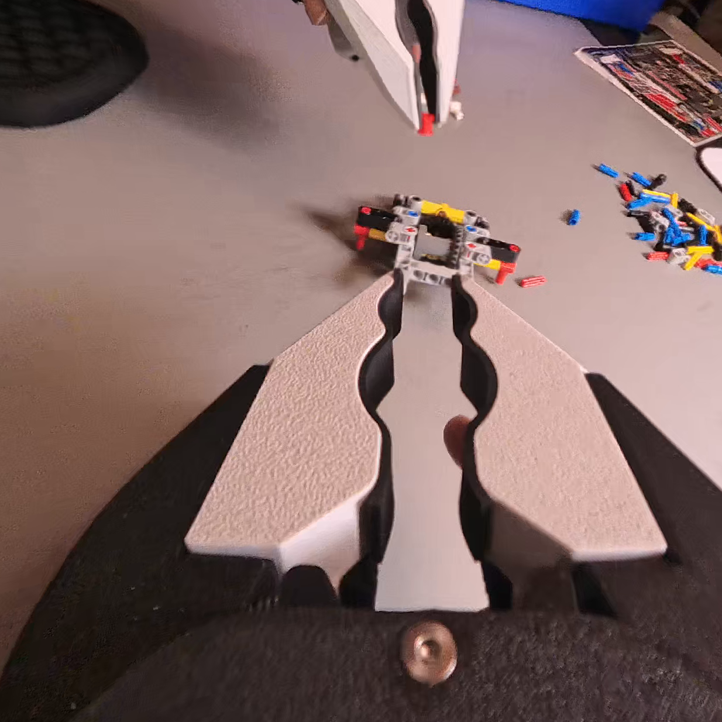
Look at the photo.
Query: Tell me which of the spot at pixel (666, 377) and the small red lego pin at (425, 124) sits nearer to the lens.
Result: the small red lego pin at (425, 124)
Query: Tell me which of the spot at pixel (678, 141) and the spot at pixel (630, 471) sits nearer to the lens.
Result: the spot at pixel (630, 471)
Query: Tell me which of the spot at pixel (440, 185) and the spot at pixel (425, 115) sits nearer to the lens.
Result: the spot at pixel (425, 115)
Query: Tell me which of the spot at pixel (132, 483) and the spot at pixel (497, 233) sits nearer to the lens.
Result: the spot at pixel (132, 483)
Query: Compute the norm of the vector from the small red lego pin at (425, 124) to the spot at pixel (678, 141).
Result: around 325 millimeters
